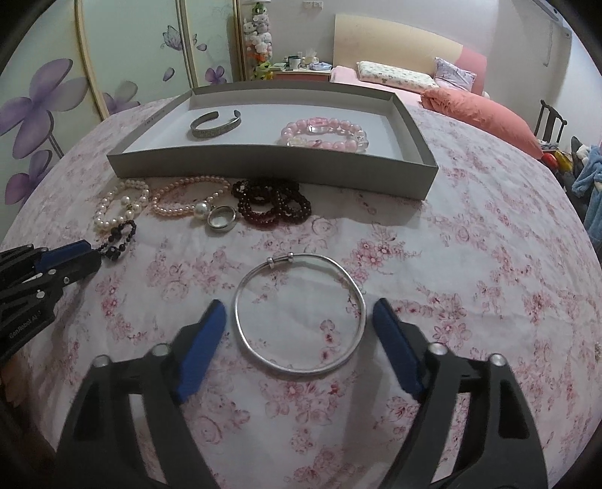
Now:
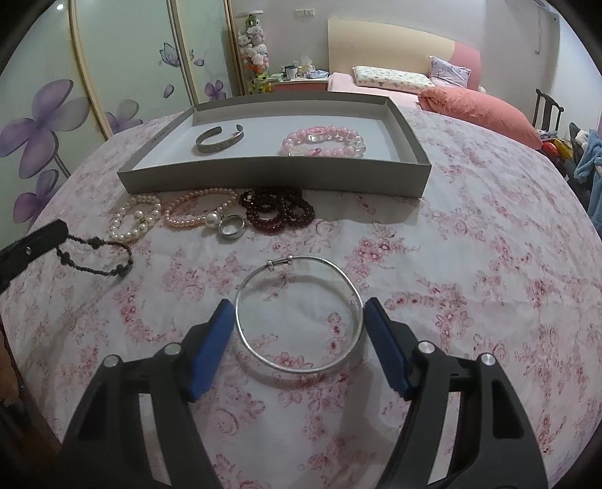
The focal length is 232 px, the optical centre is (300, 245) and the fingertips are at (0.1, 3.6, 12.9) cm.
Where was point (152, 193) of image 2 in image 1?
[141, 178]
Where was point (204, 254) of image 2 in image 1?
[192, 247]
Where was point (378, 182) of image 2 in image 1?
[381, 180]
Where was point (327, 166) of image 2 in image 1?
[327, 159]
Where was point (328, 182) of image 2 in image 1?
[328, 177]
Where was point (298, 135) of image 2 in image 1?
[298, 125]
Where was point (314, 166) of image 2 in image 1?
[314, 158]
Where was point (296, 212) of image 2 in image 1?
[291, 207]
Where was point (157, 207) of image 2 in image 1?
[144, 193]
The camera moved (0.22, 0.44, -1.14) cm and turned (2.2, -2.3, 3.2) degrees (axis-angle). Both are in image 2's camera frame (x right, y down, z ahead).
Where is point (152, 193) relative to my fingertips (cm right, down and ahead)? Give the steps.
Match in image 1: (141, 178)
Lens distortion: too large to triangulate
Depth ≈ 21.7 cm
Right of the camera ≈ -16.6 cm
Down from the camera ≈ -5.9 cm
From the fingertips = (right, down, depth) − fingertips = (-16.6, -5.9, 21.7) − (0.1, 3.6, 12.9) = (-16.7, -9.5, 8.8) cm
Between the fingers? no
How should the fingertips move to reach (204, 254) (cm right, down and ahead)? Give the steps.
Match in image 1: (192, 247)
Lens distortion: small
Corrected for the turn = (192, 247) rotated by (-2.2, 2.3, -3.2) degrees = (203, 261)
Parallax in y = 261 − 254 = 7 px, too small to triangulate
Depth ≈ 15.8 cm
Right of the camera ≈ -6.9 cm
Down from the camera ≈ 0.7 cm
From the fingertips = (right, down, depth) − fingertips = (-6.9, 0.7, 15.8) − (0.1, 3.6, 12.9) = (-7.0, -2.9, 2.9) cm
Between the fingers? no
